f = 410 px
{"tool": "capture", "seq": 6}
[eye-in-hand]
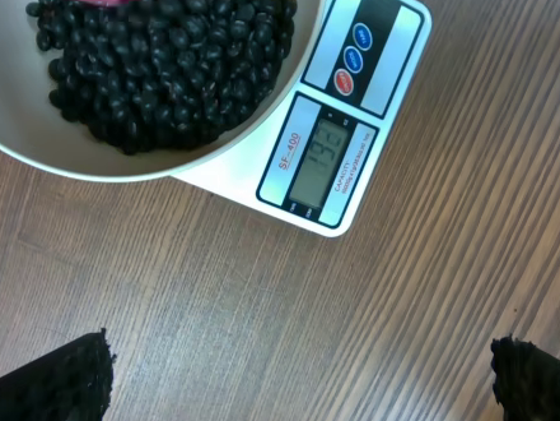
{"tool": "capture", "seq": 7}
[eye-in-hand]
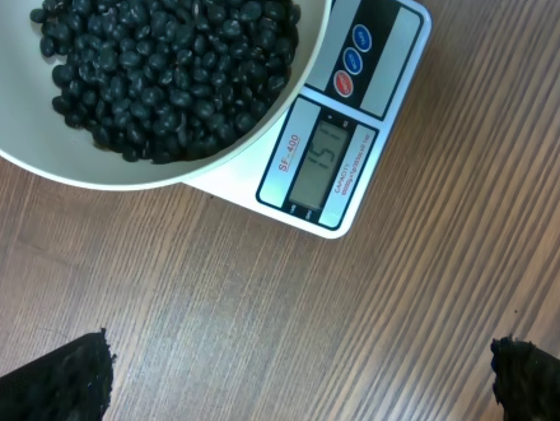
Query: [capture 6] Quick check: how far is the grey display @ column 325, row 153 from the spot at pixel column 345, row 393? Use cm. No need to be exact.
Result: Roughly 17 cm.
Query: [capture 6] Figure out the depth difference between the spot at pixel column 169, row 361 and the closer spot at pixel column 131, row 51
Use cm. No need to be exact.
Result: Roughly 8 cm.
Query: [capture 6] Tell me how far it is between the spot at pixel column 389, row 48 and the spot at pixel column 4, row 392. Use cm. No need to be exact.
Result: Roughly 24 cm.
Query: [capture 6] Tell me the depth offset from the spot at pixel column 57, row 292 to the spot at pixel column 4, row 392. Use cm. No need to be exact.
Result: Roughly -21 cm.
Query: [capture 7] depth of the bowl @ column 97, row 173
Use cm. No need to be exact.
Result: Roughly 18 cm.
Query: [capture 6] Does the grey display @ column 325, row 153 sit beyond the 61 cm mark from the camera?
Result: No.
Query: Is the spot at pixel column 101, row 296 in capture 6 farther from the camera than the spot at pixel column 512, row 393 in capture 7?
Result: Yes.
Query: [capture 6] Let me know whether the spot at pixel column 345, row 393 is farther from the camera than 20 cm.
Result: Yes.
